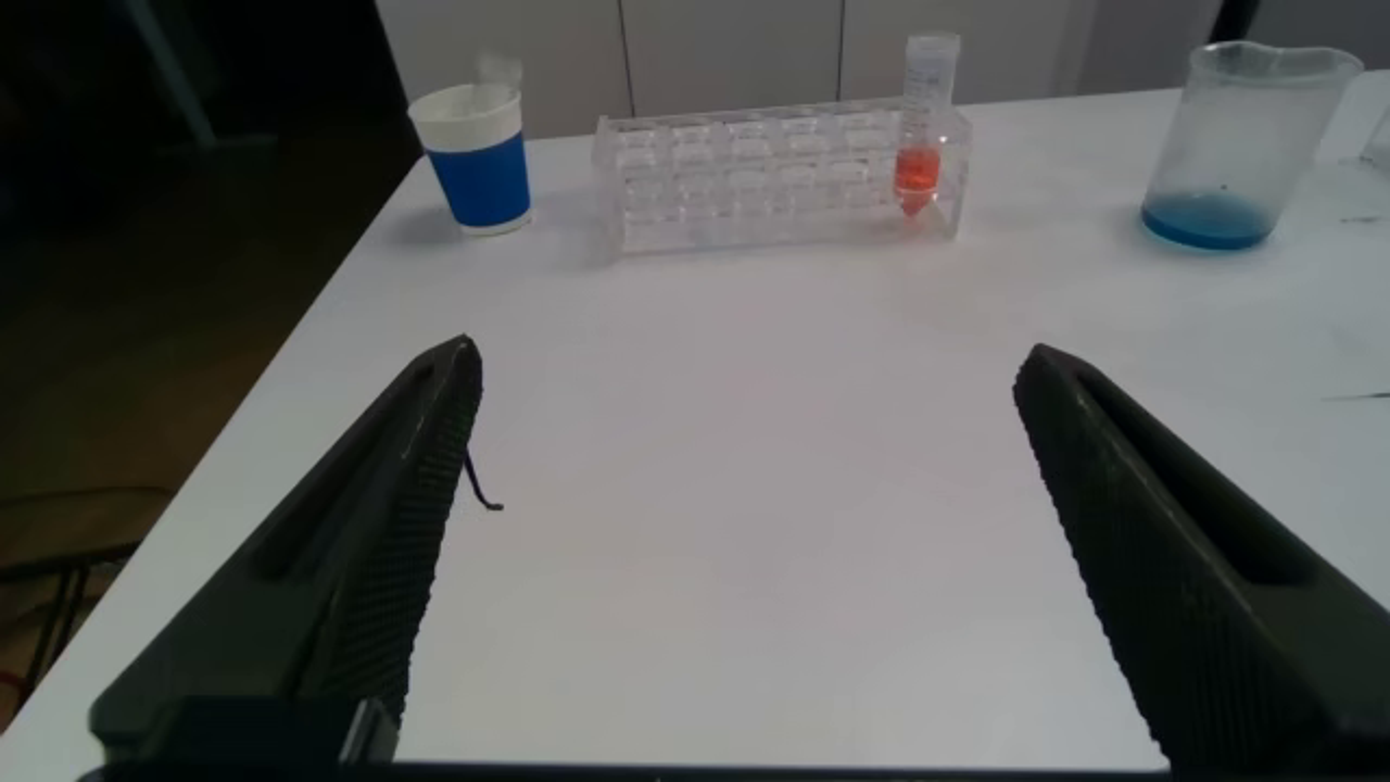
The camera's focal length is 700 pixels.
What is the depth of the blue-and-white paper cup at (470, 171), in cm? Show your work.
Physical span: about 10.8 cm
Edges: (462, 85), (476, 232)
Span in pixels = sqrt((476 - 462)^2 + (232 - 85)^2) = 148 px
Distance from the camera = focal length * physical span / span in pixels = 700 * 10.8 / 148 = 51.1 cm
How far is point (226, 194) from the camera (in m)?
2.579
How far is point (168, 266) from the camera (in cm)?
222.0
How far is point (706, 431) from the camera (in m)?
0.351
